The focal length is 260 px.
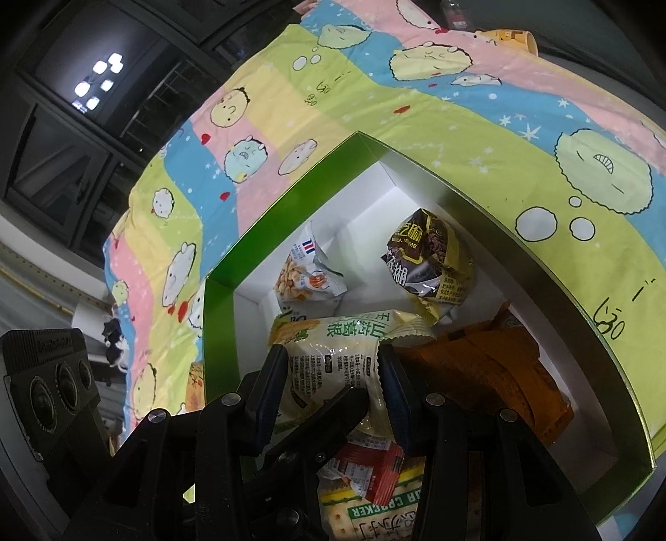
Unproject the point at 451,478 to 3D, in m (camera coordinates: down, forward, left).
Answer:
(0.047, 0.044, -0.029)

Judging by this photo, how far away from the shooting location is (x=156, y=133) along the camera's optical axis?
0.88 metres

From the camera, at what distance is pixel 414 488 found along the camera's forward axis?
100mm

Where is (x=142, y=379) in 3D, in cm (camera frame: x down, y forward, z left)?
(21.5, 44.1, 43.1)

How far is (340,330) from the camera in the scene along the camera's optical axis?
0.378 ft

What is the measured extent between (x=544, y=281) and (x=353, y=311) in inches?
5.61

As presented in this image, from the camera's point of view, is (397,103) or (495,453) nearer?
(495,453)

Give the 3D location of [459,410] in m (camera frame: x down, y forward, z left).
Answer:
(0.041, 0.069, -0.042)

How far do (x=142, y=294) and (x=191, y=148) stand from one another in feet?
1.37

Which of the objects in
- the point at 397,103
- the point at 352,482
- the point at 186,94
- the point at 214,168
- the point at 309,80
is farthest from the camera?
the point at 186,94

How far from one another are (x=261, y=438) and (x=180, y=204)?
0.62 metres

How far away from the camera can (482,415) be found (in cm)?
7.0

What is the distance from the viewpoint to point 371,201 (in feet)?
0.77

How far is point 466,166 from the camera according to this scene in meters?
0.20

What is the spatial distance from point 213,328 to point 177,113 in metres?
1.27

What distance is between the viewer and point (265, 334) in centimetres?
25.0

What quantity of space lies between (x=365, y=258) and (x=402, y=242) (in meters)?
0.08

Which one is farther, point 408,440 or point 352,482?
point 352,482

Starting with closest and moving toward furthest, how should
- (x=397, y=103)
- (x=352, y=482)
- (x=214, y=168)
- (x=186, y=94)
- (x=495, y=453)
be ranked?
(x=495, y=453) → (x=352, y=482) → (x=397, y=103) → (x=214, y=168) → (x=186, y=94)

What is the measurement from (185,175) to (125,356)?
628mm

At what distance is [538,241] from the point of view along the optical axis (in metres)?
0.13

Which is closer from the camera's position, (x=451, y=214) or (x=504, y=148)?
(x=451, y=214)

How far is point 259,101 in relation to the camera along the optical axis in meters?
0.44
